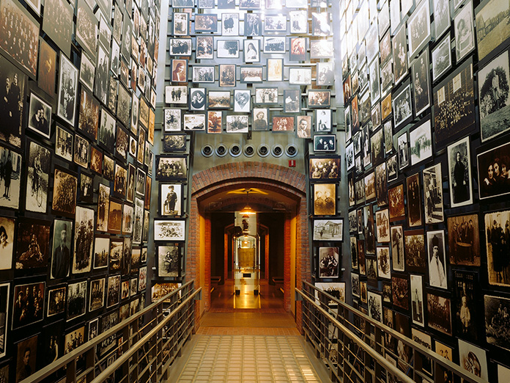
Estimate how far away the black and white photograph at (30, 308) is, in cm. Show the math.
Endpoints: (29, 283), (27, 325)
Real size ≈ 31.7 cm
Size in pixels = √((29 − 27)² + (325 − 283)²) = 42 px
Focal length ≈ 390 px
Distance from the camera = focal length × real size ÷ size in pixels = 390 × 31.7 ÷ 42 = 294.4 cm
